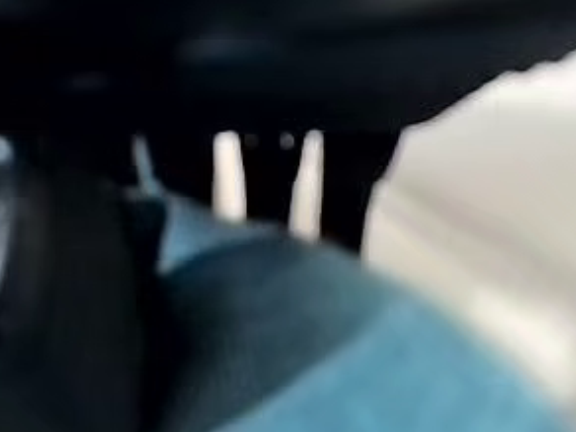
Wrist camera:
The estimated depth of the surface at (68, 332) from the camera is 6.4cm.
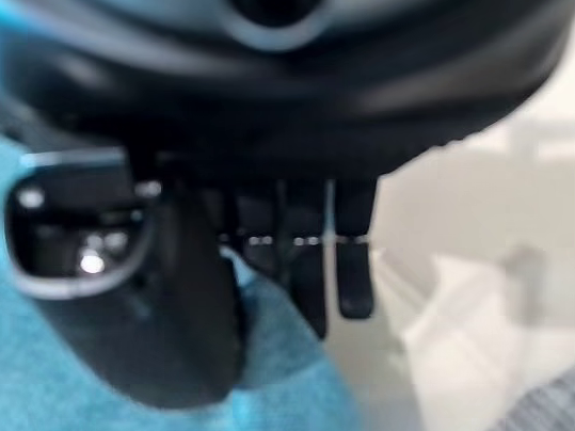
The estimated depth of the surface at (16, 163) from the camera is 14.0cm.
